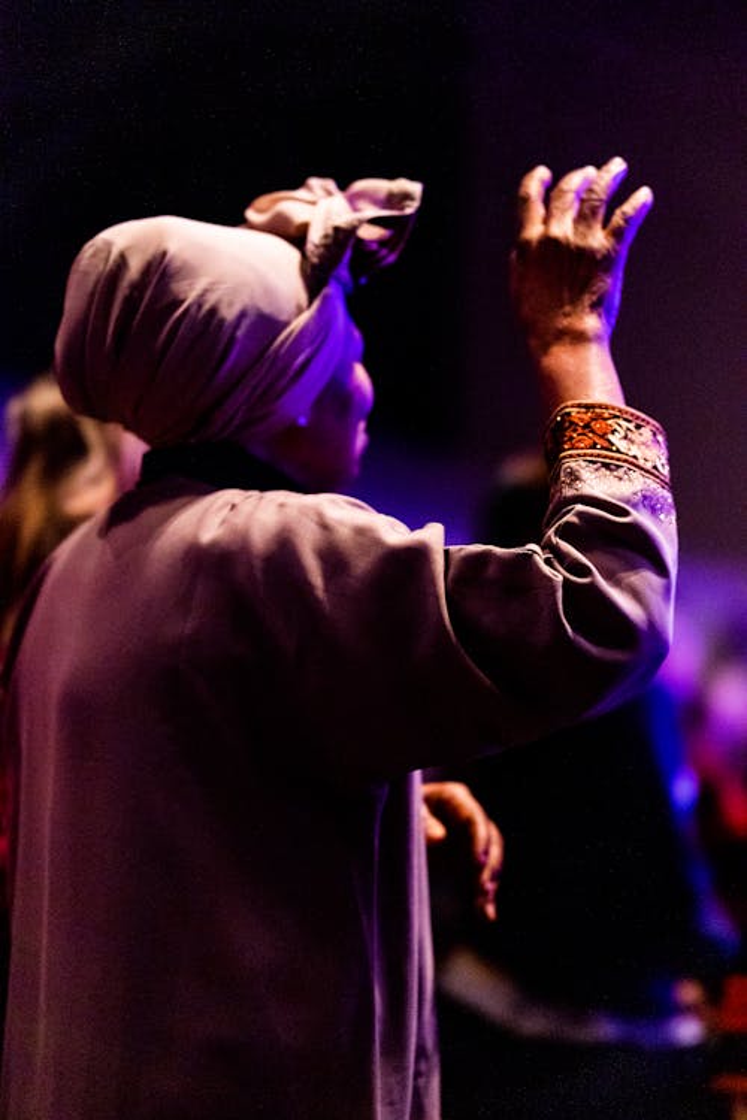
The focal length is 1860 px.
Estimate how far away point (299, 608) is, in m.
1.354
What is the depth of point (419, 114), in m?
1.990
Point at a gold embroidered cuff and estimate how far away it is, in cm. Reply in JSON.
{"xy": [607, 438], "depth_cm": 136.3}
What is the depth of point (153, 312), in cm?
144.7
